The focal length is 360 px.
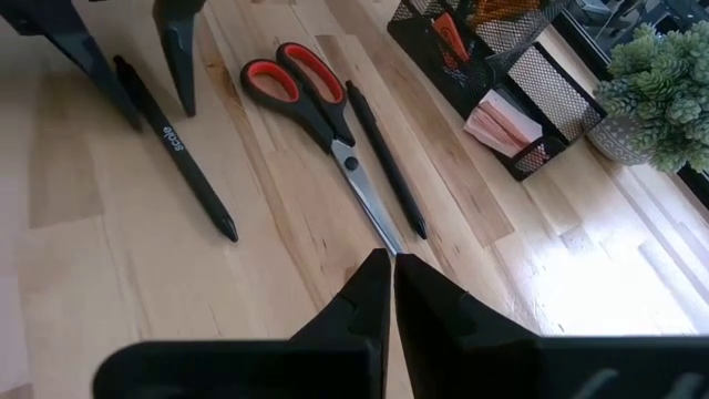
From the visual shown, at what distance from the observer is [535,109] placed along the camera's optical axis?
1.242ft

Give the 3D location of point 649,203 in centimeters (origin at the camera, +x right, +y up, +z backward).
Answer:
(32.0, -0.1, -39.8)

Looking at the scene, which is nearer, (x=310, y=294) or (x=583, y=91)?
(x=310, y=294)

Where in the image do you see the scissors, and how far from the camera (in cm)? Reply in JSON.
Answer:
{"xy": [327, 111], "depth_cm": 26.9}

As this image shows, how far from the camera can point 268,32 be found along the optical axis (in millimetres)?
298

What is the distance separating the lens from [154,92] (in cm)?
23.1

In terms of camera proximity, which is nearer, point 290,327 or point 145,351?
point 145,351

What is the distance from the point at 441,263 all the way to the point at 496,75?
0.222 meters

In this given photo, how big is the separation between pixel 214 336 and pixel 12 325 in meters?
0.081

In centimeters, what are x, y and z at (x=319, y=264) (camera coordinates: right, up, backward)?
(-2.6, -3.8, -21.8)

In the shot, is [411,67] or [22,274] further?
[411,67]

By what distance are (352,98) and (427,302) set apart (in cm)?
24.6

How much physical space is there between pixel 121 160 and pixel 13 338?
3.82 inches

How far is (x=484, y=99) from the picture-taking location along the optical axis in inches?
12.58

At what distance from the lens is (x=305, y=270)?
0.213m

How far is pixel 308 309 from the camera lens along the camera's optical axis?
202mm

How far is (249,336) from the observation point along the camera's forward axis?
0.606ft

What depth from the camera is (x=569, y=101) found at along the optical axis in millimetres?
355
